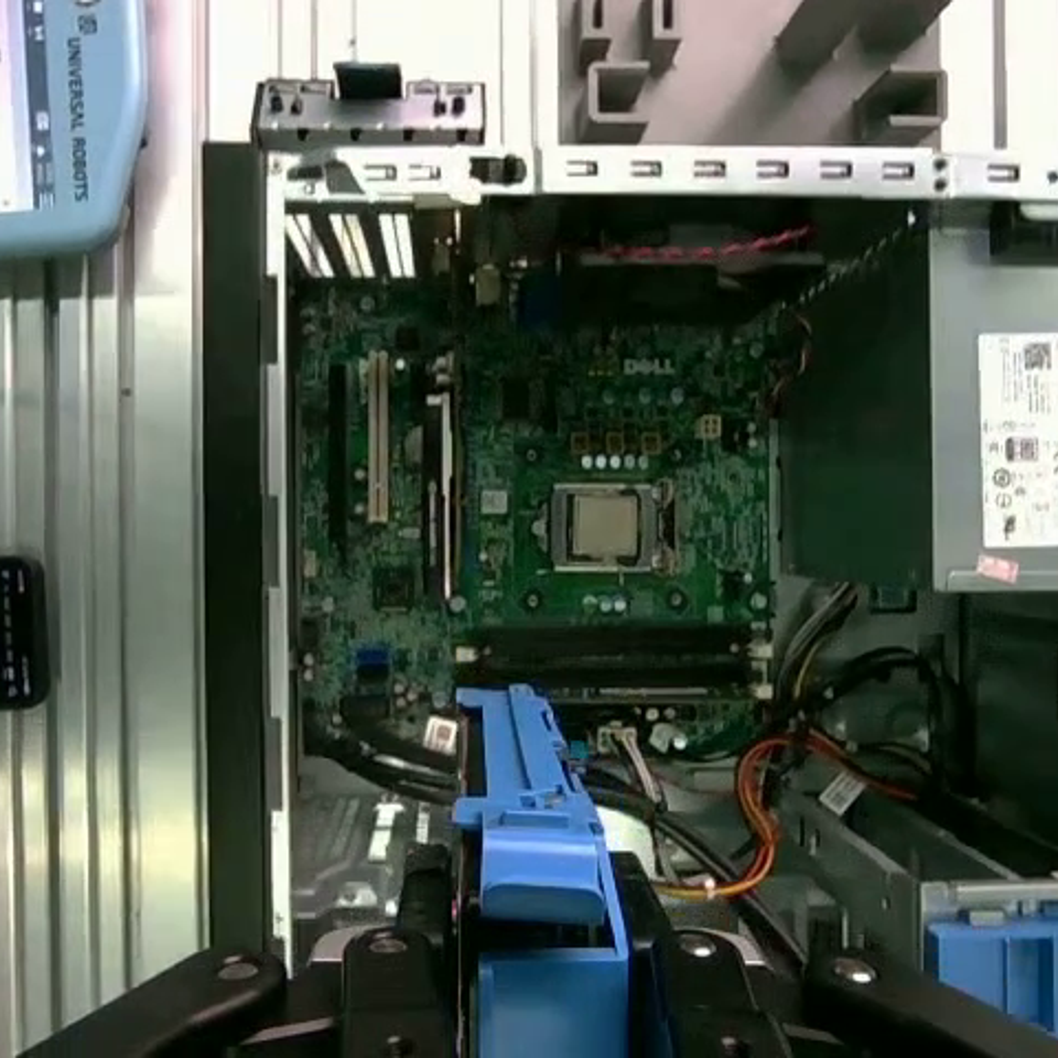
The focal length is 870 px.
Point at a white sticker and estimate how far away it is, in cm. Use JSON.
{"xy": [1034, 375], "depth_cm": 31.4}
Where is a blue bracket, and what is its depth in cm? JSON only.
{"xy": [549, 1001], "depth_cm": 11.4}
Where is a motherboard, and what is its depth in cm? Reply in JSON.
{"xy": [534, 505], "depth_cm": 45.0}
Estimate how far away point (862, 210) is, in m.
0.310
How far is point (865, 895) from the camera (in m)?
0.352
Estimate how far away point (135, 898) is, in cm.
46.1
